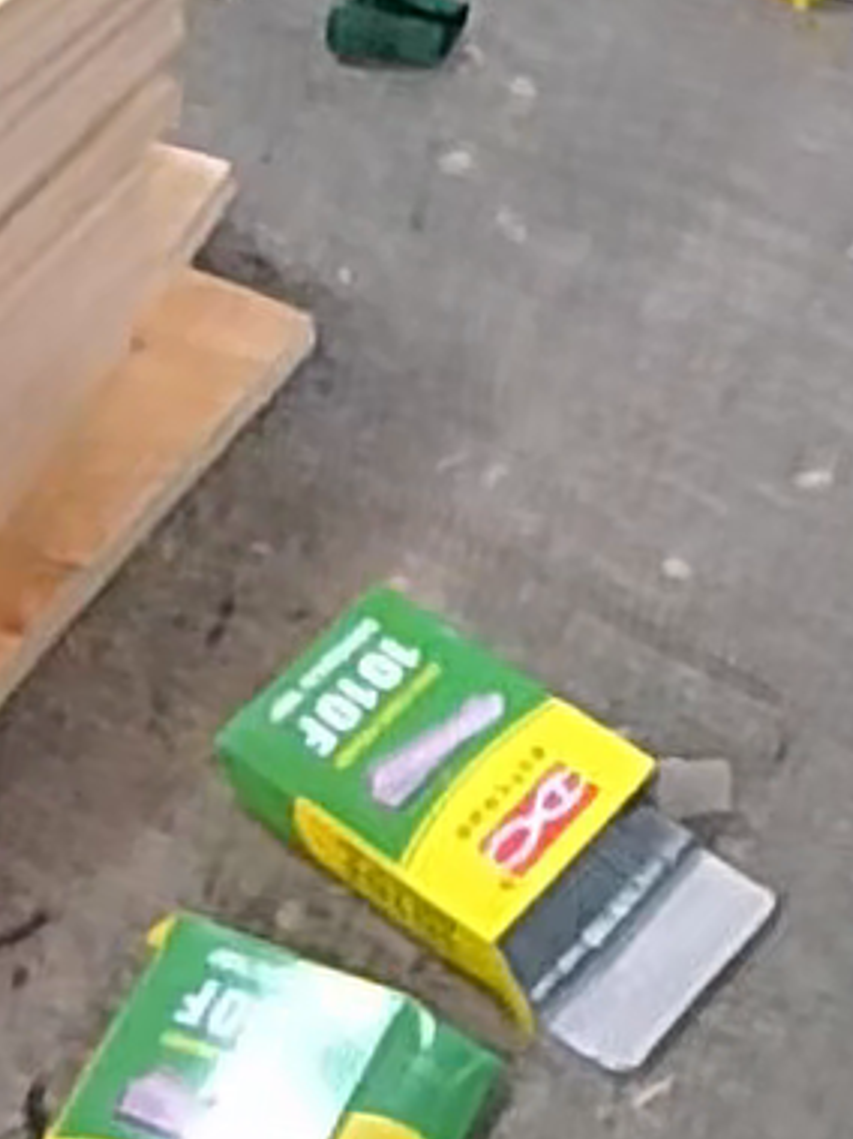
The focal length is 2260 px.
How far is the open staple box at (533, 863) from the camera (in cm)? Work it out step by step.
Endpoints: (291, 665), (715, 991)
Physical span: about 15.6 cm
Span in the image = sqrt((715 - 291)^2 + (991 - 665)^2) = 535 px
Distance = focal length * physical span / span in the image = 2260 * 15.6 / 535 = 65.9 cm
